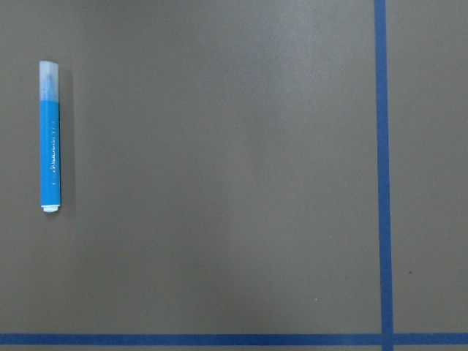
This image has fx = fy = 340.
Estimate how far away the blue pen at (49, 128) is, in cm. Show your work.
Actual size ≈ 13.4 cm
Edges: (49, 61), (50, 211)
Size in pixels = √((50 - 49)² + (211 - 61)²) = 150 px
Distance from the camera = focal length · actual size / size in pixels = 340 · 13.4 / 150 = 30.4 cm
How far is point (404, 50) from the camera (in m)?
0.303
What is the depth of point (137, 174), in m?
0.305
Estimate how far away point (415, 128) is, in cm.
29.9
